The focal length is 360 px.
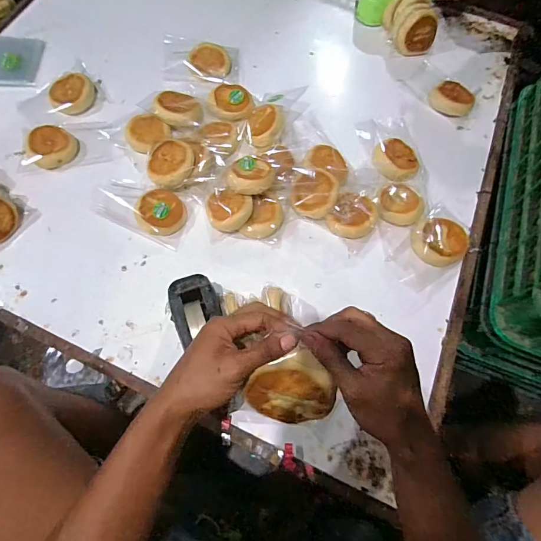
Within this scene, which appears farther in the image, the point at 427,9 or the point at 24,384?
the point at 427,9

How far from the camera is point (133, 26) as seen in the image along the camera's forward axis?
0.952 metres

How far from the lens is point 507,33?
93.5 cm

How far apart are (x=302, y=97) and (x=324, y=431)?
0.691 metres

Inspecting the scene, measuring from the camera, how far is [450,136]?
0.807m

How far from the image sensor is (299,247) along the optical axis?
70.7 cm

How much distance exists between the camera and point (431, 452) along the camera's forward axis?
0.333 m

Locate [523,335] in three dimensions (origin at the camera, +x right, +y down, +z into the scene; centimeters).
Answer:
(40.1, 10.2, 61.0)

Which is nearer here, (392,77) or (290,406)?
(290,406)

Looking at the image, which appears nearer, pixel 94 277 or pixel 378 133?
pixel 94 277

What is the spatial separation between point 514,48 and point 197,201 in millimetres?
882

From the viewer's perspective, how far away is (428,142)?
81.3 cm

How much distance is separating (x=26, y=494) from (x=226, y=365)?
250 millimetres

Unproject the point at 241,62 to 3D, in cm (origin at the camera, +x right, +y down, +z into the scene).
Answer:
(-7.5, -53.1, 90.0)

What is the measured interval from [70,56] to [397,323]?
3.247 ft

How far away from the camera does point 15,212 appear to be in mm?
677

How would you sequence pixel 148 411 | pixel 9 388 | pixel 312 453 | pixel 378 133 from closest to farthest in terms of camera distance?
pixel 148 411, pixel 9 388, pixel 312 453, pixel 378 133

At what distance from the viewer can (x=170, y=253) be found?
0.686 metres

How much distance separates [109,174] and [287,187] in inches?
14.27

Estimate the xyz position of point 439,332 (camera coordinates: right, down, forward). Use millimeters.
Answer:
(295, 108, 665)

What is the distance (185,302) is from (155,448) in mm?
257

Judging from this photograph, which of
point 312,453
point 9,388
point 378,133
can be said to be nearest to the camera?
point 9,388

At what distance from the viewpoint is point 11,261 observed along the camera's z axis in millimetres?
669
